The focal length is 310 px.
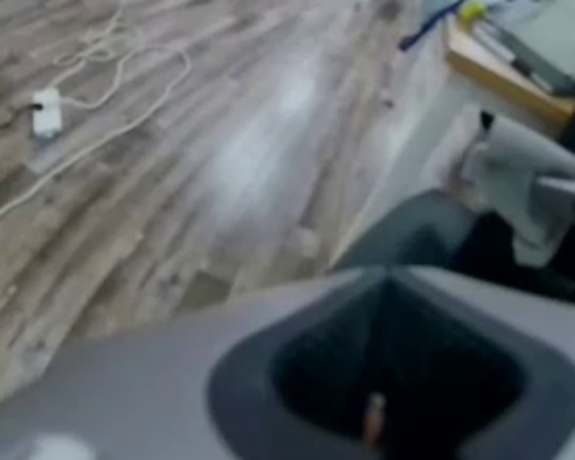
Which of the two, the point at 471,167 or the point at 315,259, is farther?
the point at 315,259

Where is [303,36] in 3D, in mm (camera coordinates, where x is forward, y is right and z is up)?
(1806, 46, 1252)

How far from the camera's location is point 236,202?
3.458ft

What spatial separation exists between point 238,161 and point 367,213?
61.4 cm

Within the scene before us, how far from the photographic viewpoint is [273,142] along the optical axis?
4.019 ft

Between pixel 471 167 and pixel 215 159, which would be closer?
pixel 471 167

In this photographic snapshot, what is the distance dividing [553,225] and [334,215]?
0.877 meters

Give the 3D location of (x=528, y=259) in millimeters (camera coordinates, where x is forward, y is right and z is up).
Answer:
(263, 231, -46)

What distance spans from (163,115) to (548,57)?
127.6 centimetres

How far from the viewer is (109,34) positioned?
1370 mm

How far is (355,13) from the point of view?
2323 mm

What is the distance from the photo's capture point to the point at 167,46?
1.427 m

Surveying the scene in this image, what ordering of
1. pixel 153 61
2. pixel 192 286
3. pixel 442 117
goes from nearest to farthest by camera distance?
1. pixel 442 117
2. pixel 192 286
3. pixel 153 61

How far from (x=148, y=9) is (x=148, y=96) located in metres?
0.879

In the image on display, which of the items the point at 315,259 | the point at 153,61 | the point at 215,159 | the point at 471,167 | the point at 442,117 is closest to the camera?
the point at 471,167

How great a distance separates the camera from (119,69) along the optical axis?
126.2 cm

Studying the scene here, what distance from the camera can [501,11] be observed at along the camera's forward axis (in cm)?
44.0

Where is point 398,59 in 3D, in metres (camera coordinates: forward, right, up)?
(1.957, 0.791, 1.240)

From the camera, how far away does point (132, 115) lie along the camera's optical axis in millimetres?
1148

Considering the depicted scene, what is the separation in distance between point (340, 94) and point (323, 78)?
0.529 ft

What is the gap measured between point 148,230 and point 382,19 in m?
2.757

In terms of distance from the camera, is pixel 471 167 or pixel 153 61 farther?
pixel 153 61

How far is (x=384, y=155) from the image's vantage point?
1.314 m
